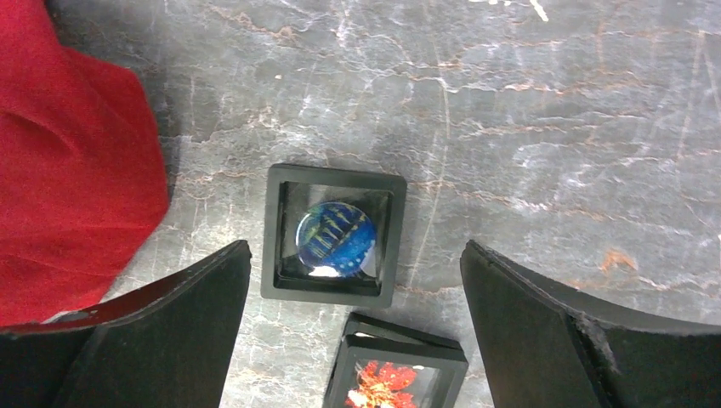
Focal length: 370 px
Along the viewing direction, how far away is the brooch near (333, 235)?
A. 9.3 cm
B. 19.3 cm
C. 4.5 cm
B
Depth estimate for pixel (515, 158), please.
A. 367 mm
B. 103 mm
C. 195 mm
C
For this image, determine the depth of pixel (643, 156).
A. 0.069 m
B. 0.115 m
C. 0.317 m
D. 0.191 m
D
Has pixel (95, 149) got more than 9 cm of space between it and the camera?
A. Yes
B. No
A
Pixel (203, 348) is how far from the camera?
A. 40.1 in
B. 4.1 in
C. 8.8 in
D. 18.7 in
B
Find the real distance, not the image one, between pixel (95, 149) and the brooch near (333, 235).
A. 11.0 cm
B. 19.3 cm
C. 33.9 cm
A
